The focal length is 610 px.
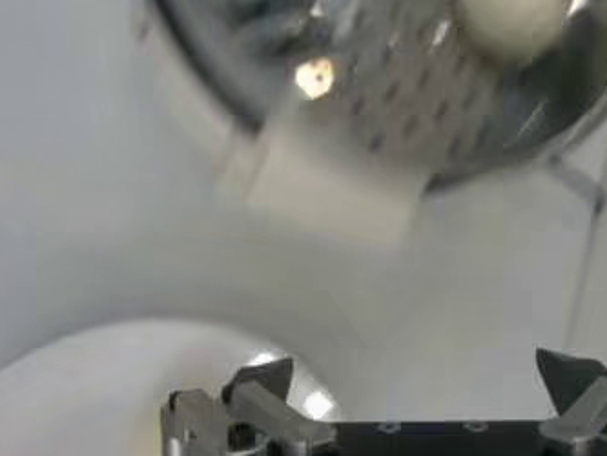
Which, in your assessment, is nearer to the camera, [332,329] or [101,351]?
[101,351]

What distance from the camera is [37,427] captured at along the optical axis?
420mm

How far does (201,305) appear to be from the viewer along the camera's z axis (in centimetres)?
46.2

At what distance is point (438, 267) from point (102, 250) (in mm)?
269

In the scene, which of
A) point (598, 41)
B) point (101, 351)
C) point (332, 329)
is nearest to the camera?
point (598, 41)

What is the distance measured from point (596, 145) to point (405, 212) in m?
0.388

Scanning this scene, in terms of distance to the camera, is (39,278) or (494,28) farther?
(39,278)

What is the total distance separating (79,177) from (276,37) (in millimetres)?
192

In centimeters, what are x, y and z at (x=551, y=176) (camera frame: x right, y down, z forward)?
(24.3, -5.1, 56.4)

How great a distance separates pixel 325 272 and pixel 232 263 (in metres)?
0.075

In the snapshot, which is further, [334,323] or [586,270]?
[586,270]

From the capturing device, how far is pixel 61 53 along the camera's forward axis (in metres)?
0.446

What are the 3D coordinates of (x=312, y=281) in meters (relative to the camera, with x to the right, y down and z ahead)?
(0.009, 0.043, 0.489)

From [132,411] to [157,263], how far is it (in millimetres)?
103

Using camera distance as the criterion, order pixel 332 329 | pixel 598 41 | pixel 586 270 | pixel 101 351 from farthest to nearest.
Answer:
1. pixel 586 270
2. pixel 332 329
3. pixel 101 351
4. pixel 598 41

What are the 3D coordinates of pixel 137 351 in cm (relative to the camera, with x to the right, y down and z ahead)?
(-11.1, 8.4, 43.4)

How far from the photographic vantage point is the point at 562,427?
0.151 m

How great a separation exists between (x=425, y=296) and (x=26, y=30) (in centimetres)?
36.0

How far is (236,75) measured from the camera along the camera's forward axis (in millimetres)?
306

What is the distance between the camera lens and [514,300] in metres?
0.544

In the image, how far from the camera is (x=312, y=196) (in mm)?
284

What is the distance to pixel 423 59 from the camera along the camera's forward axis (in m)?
0.364

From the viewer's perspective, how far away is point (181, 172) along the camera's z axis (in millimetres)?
464
